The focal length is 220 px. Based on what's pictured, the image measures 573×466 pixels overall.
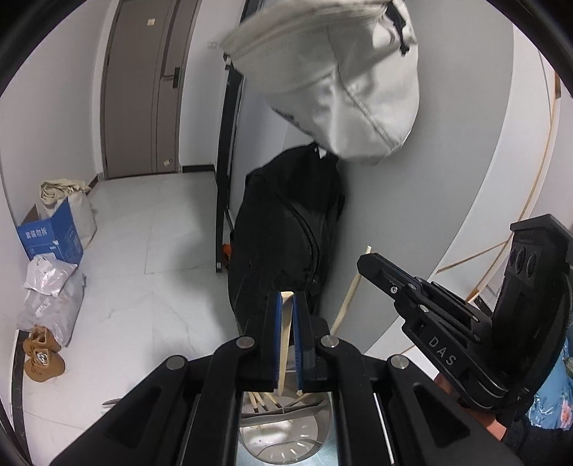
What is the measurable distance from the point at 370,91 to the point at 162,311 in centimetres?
100.8

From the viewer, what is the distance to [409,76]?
0.607 ft

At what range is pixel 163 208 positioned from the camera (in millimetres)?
1471

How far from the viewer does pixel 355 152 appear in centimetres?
24.2

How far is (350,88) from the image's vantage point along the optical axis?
201 millimetres

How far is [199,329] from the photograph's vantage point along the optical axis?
2.639 feet

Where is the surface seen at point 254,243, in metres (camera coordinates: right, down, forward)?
(-0.061, 0.019, 0.423)

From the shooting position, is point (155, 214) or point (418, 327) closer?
point (418, 327)

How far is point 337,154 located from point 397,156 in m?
0.10

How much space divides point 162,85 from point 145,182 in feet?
3.06

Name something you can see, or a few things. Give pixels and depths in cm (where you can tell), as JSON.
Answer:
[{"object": "round metal container", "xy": [286, 445]}, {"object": "blue box", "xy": [53, 237]}, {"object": "white fabric bag", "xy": [333, 75], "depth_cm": 17.6}, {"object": "black coat", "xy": [289, 232], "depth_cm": 33.6}, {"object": "pale wooden chopstick", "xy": [285, 341]}]

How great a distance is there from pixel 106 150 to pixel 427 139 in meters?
2.46

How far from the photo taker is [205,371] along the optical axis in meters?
0.06

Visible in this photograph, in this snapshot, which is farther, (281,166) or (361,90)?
(281,166)

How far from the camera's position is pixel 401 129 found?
212 millimetres

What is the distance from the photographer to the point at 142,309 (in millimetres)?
797

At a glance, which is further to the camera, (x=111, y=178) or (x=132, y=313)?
(x=111, y=178)

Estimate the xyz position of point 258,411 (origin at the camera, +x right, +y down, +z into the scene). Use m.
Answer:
(-0.031, 0.195, 0.188)
